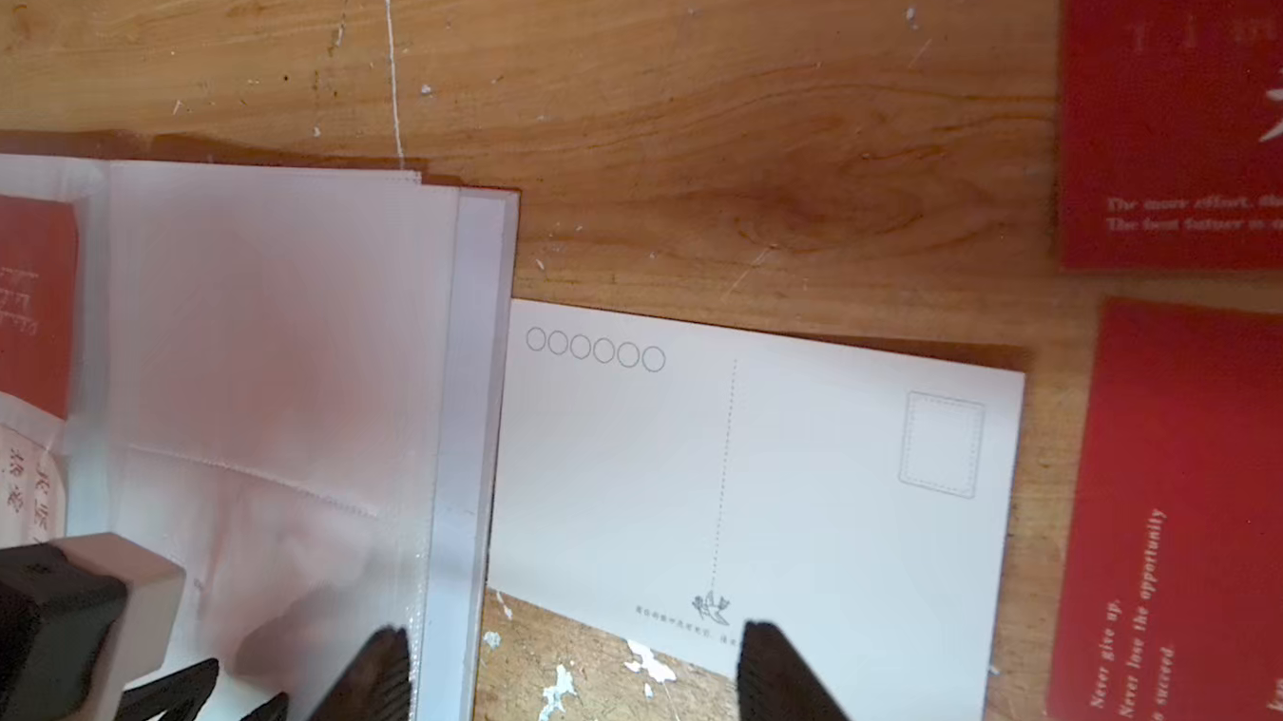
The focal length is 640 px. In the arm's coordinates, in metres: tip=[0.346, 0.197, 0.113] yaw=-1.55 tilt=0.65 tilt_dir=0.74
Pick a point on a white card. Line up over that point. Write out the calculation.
White card: at (771, 513)
Where the gripper would land: (735, 496)
Offset right in the picture ≈ 0.009 m
Offset up in the picture ≈ -0.003 m
Picture right, in the arm's axes = (cos(yaw), sin(yaw)) = (cos(-1.55), sin(-1.55)) = (0.021, -1.000)
Picture up, in the arm's axes = (-sin(yaw), cos(yaw)) = (1.000, 0.021)
Move = offset right * picture right + offset up * picture up = 0.009 * (0.021, -1.000) + (-0.003) * (1.000, 0.021) = (-0.003, -0.009) m
New position = tip + move = (0.346, 0.197) + (-0.003, -0.009) = (0.343, 0.188) m
Distance to move = sqrt((-0.003)^2 + (-0.009)^2) = 0.009 m
Already lined up (within 0.02 m)? 0.009 < 0.02, so yes
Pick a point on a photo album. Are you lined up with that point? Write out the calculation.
Photo album: at (277, 334)
Where the gripper would land: (735, 496)
Offset right in the picture ≈ -0.182 m
Offset up in the picture ≈ 0.038 m
Picture right, in the arm's axes = (cos(yaw), sin(yaw)) = (cos(-1.55), sin(-1.55)) = (0.021, -1.000)
Picture up, in the arm's axes = (-sin(yaw), cos(yaw)) = (1.000, 0.021)
Move = offset right * picture right + offset up * picture up = -0.182 * (0.021, -1.000) + 0.038 * (1.000, 0.021) = (0.034, 0.183) m
New position = tip + move = (0.346, 0.197) + (0.034, 0.183) = (0.380, 0.380) m
Distance to move = sqrt(0.034^2 + 0.183^2) = 0.186 m
Lined up (within 0.02 m)? 0.186 >= 0.02, so no
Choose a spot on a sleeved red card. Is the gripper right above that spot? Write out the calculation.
Sleeved red card: at (6, 294)
Where the gripper would land: (735, 496)
Offset right in the picture ≈ -0.364 m
Offset up in the picture ≈ 0.053 m
Picture right, in the arm's axes = (cos(yaw), sin(yaw)) = (cos(-1.55), sin(-1.55)) = (0.021, -1.000)
Picture up, in the arm's axes = (-sin(yaw), cos(yaw)) = (1.000, 0.021)
Move = offset right * picture right + offset up * picture up = -0.364 * (0.021, -1.000) + 0.053 * (1.000, 0.021) = (0.045, 0.365) m
New position = tip + move = (0.346, 0.197) + (0.045, 0.365) = (0.391, 0.562) m
Distance to move = sqrt(0.045^2 + 0.365^2) = 0.368 m
Lined up (within 0.02 m)? 0.368 >= 0.02, so no
